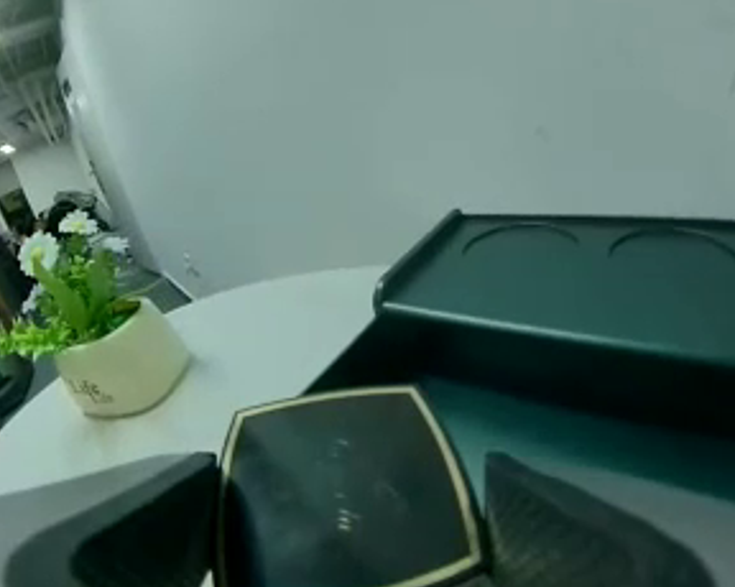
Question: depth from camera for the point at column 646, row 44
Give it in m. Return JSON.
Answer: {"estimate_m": 0.206}

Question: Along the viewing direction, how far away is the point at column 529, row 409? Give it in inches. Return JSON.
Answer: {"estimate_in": 8.8}

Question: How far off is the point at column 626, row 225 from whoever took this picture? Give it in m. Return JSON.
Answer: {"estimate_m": 0.244}

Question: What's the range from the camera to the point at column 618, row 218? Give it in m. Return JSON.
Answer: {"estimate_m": 0.253}

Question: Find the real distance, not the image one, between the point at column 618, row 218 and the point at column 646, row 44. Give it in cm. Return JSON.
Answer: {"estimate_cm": 12.7}

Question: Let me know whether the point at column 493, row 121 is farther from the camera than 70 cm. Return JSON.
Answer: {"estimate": false}

